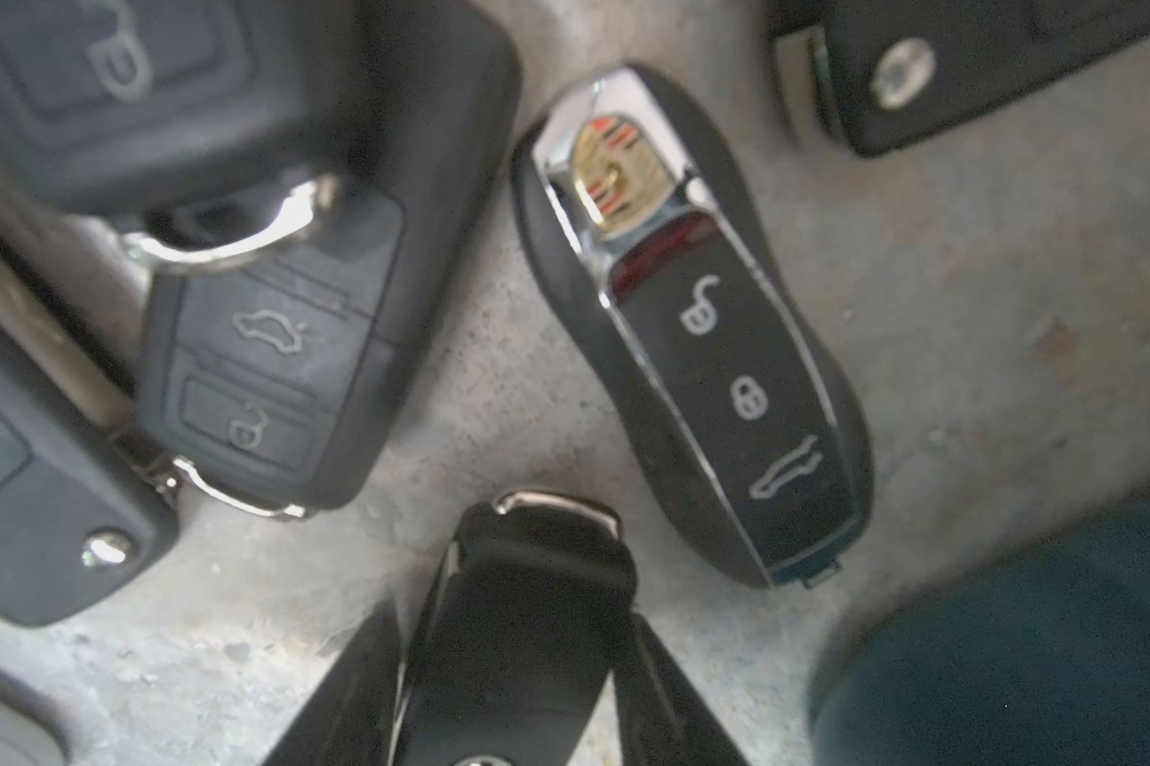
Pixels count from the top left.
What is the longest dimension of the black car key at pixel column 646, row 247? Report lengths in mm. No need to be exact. 80
